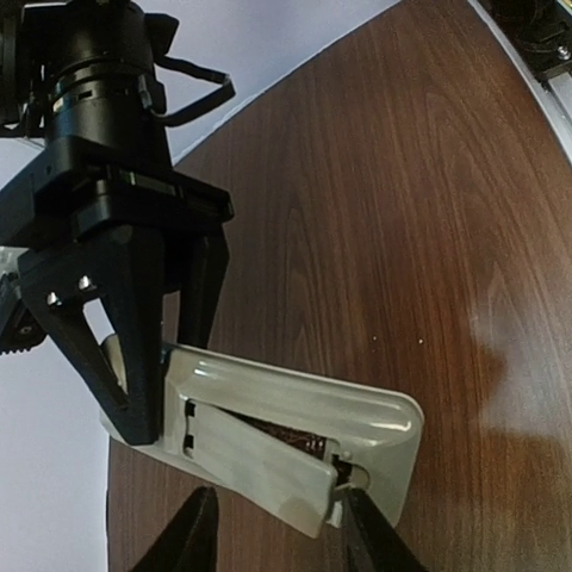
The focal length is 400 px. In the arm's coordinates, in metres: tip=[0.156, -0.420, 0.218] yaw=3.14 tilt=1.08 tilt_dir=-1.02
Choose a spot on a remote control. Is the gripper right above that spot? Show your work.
Remote control: at (360, 411)
Spot straight below the gripper: (325, 501)
Gap right in the picture ~ 0.010 m
Gap up in the picture ~ 0.026 m
Picture right, in the arm's axes = (cos(yaw), sin(yaw)) = (cos(3.14), sin(3.14)) = (-1.000, 0.002)
Picture up, in the arm's axes = (-sin(yaw), cos(yaw)) = (-0.002, -1.000)
Move = gap right * picture right + gap up * picture up = 0.010 * (-1.000, 0.002) + 0.026 * (-0.002, -1.000) = (-0.010, -0.026) m
Target = tip + move = (0.156, -0.420) + (-0.010, -0.026) = (0.146, -0.446) m
Length of the move = sqrt((-0.010)**2 + (-0.026)**2) = 0.028 m
Lined up (within 0.02 m)? 0.028 >= 0.02, so no
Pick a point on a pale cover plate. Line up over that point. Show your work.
Pale cover plate: at (253, 459)
Spot straight below the gripper: (325, 501)
Gap right in the picture ~ -0.023 m
Gap up in the picture ~ 0.013 m
Picture right, in the arm's axes = (cos(yaw), sin(yaw)) = (cos(3.14), sin(3.14)) = (-1.000, 0.002)
Picture up, in the arm's axes = (-sin(yaw), cos(yaw)) = (-0.002, -1.000)
Move = gap right * picture right + gap up * picture up = -0.023 * (-1.000, 0.002) + 0.013 * (-0.002, -1.000) = (0.023, -0.013) m
Target = tip + move = (0.156, -0.420) + (0.023, -0.013) = (0.179, -0.433) m
Length of the move = sqrt(0.023**2 + (-0.013)**2) = 0.026 m
Lined up before moving (within 0.02 m)? 0.026 >= 0.02, so no
